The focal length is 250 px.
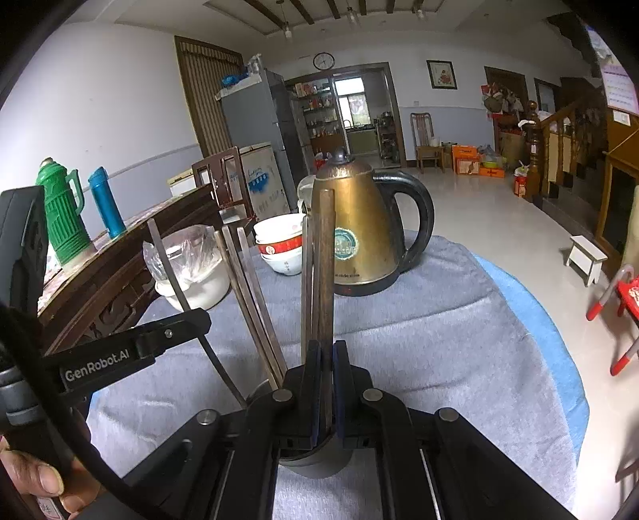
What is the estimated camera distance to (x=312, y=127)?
3.851m

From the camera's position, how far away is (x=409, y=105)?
322.5 cm

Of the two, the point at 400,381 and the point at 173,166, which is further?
the point at 173,166

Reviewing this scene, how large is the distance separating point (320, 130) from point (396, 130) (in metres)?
1.386

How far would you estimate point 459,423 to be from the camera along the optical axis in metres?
0.063

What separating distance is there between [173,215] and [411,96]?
433.4 cm

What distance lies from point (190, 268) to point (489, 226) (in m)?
2.178

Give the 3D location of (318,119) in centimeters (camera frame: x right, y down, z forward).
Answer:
(-9.8, -296.1, 376.8)

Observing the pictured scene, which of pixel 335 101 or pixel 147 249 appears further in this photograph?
pixel 335 101

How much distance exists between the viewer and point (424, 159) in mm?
3572

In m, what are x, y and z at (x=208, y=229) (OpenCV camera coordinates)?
(-0.247, -0.113, 0.479)

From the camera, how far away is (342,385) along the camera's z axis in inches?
3.49

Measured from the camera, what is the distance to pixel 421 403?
23.8cm

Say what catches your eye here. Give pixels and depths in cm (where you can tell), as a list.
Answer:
- brown chopstick (326, 272)
- blue flask (106, 204)
- cup (316, 466): 16.1 cm
- green thermos (64, 216)

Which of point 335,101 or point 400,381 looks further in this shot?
point 335,101

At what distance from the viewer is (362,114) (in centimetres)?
377.0

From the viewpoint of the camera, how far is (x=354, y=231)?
0.357 metres

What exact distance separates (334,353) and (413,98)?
4647 mm
